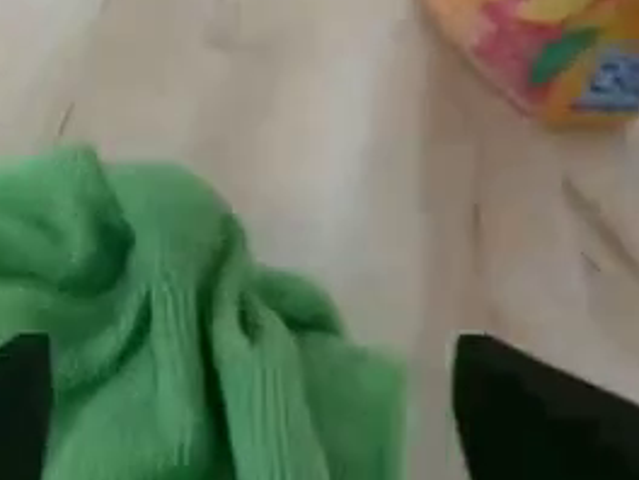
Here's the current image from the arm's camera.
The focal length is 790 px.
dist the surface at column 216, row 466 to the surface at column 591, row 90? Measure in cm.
About 21.3 centimetres.

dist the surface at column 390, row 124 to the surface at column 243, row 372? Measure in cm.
About 15.8 centimetres.

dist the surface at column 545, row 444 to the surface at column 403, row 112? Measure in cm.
About 24.6 centimetres.

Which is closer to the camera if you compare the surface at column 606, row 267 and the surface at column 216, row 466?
I'd say the surface at column 216, row 466.

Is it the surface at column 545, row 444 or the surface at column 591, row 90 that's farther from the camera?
The surface at column 591, row 90 is more distant.

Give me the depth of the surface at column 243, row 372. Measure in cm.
Maybe 18.4 centimetres.

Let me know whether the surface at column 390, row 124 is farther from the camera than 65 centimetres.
no

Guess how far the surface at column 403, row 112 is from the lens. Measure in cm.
I'd estimate 32.3 centimetres.

